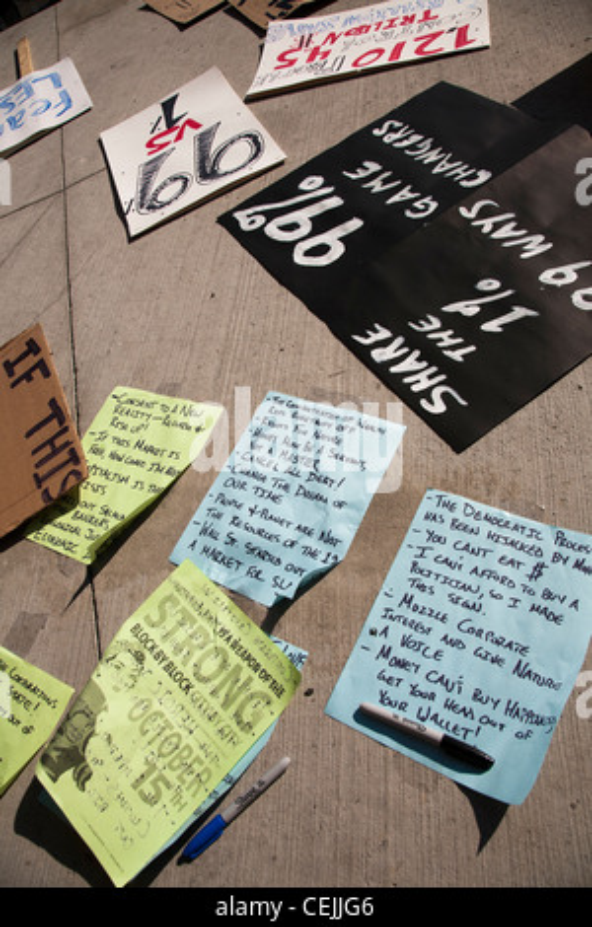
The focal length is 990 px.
Give me the range from the camera to the handwritten note @ (x=164, y=720). A rough figure will do. Answer: 0.95 m.
Distance of the blue ballpoint pen from the lens? A rough figure will do. Answer: 0.91 m.
For the log: distance between the blue ballpoint pen @ (x=231, y=813) and the handwritten note @ (x=164, y=720)? A rough figure will do. Answer: 0.11 m.
what length is the handwritten note @ (x=164, y=720)
A rough figure will do. Answer: 0.27 m.
Determine the length of the blue ballpoint pen. A rough figure will do. Answer: 0.14 m.
